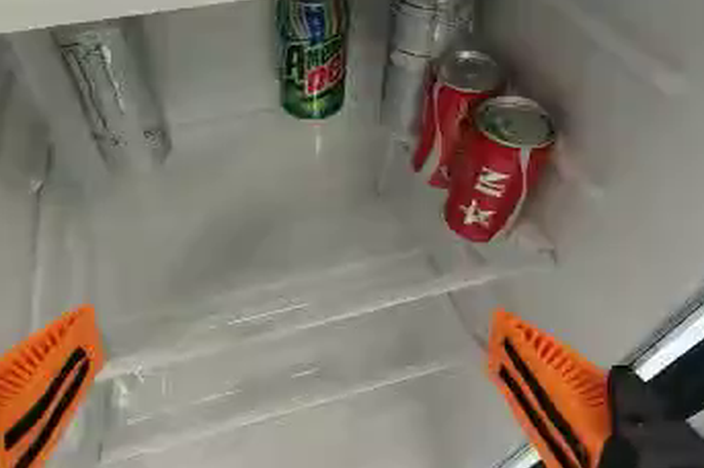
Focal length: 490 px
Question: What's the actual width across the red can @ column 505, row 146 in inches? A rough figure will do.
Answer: Roughly 2 inches.

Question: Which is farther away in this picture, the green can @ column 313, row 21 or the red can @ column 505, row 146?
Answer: The green can.

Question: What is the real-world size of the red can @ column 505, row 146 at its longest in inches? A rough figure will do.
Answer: Roughly 4 inches.

